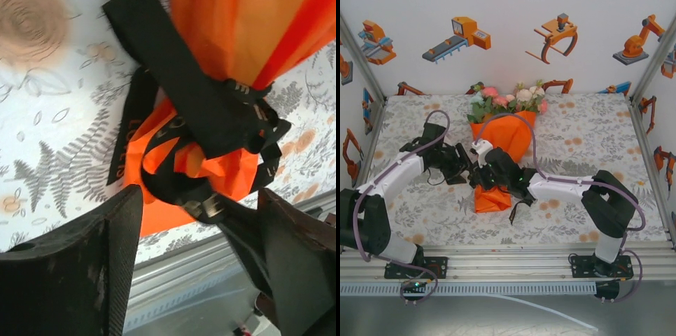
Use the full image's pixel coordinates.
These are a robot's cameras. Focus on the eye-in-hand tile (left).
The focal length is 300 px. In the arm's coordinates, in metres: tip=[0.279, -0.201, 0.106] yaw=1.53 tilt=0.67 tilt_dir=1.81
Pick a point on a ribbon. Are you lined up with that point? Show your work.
Ribbon: pixel (176, 77)
Spot straight below the gripper: (197, 190)
Error right in the image: about 0.017 m (measured in the arm's xy plane; from this camera angle, the point appears left of the landing spot)
Error up in the image: about 0.040 m
Image right, in the arm's axes = (cos(yaw), sin(yaw)) = (cos(1.53), sin(1.53)) = (0.041, 0.999)
Image up, in the arm's axes = (-sin(yaw), cos(yaw)) = (-0.999, 0.041)
Move = error right * image right + error up * image up = 0.017 * (0.041, 0.999) + 0.040 * (-0.999, 0.041) = (-0.039, 0.019) m
Goal = tip + move = (0.279, -0.201) + (-0.039, 0.019) = (0.240, -0.182) m
Distance to move = sqrt((-0.039)^2 + 0.019^2) = 0.043 m
Lined up (within 0.02 m)? 0.043 >= 0.02, so no
